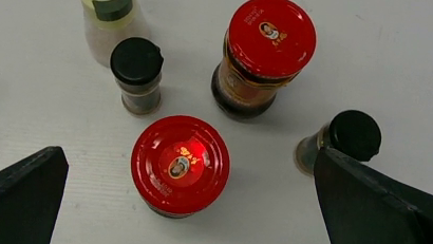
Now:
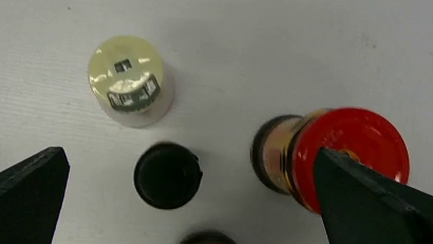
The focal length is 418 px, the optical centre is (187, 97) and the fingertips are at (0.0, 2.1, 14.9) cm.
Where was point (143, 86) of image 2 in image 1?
out of view
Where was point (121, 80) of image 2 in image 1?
out of view
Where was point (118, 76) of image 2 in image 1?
out of view
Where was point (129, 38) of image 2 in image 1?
out of view
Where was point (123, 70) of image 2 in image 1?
out of view
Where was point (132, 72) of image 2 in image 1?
out of view
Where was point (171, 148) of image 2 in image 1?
[140, 40]
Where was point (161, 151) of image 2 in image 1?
[131, 40]
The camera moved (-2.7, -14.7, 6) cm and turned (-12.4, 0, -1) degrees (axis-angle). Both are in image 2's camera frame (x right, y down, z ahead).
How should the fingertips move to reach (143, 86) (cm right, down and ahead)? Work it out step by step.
In image 1: out of view, so can't triangulate
Depth ≈ 25.1 cm
Right of the camera = (x - centre x) × depth / focal length = (143 - 187) × 25.1 / 418 = -2.6 cm
Down from the camera = (y - centre y) × depth / focal length = (86 - 97) × 25.1 / 418 = -0.7 cm
From the fingertips = (right, down, depth) - fingertips = (-2.6, -0.7, 25.1) - (0.0, 2.1, 14.9) = (-2.6, -2.8, 10.2) cm
Between the fingers? no
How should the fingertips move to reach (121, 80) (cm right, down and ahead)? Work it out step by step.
In image 1: out of view, so can't triangulate
Depth ≈ 25.1 cm
Right of the camera = (x - centre x) × depth / focal length = (121 - 187) × 25.1 / 418 = -4.0 cm
Down from the camera = (y - centre y) × depth / focal length = (80 - 97) × 25.1 / 418 = -1.0 cm
From the fingertips = (right, down, depth) - fingertips = (-4.0, -1.0, 25.1) - (0.0, 2.1, 14.9) = (-4.0, -3.1, 10.2) cm
Between the fingers? no
